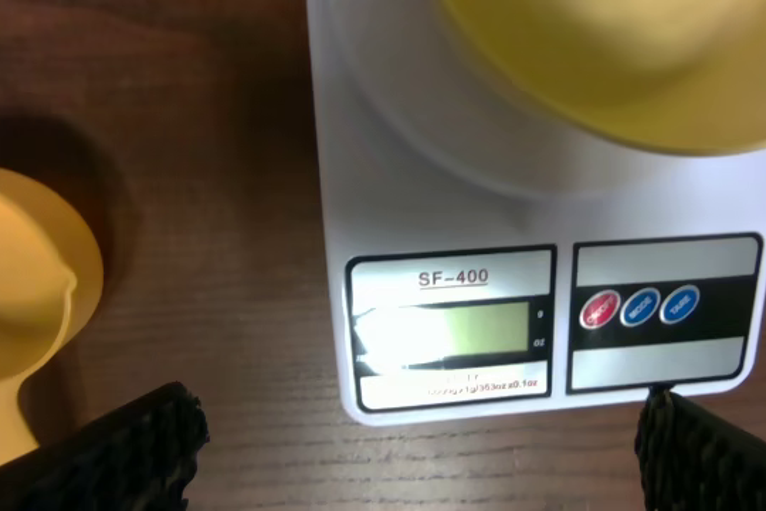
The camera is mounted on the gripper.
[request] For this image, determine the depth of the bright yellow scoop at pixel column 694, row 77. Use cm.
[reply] 12.3 centimetres
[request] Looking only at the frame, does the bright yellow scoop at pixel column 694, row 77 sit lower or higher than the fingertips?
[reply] higher
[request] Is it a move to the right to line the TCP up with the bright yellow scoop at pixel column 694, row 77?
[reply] yes
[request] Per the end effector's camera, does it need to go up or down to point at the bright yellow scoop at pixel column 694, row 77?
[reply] up
